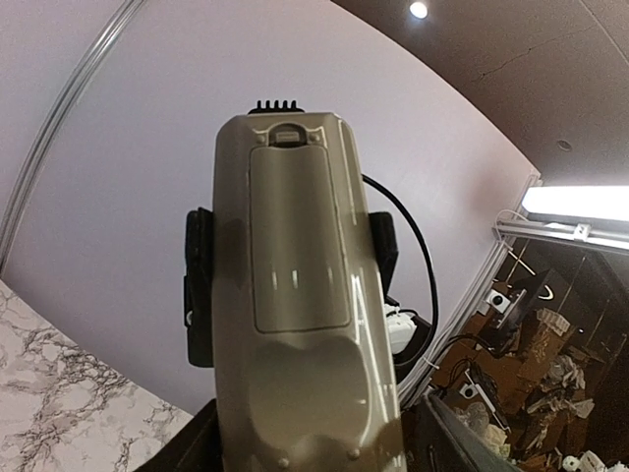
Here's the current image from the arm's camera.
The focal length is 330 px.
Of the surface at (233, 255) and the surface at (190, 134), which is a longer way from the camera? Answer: I'd go with the surface at (190, 134).
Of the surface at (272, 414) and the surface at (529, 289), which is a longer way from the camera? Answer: I'd go with the surface at (529, 289).
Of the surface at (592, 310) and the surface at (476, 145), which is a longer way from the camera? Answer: I'd go with the surface at (592, 310).
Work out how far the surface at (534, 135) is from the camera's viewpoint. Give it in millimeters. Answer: About 1981mm from the camera.
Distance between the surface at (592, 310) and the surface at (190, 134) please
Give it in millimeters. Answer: My estimate is 3927mm.
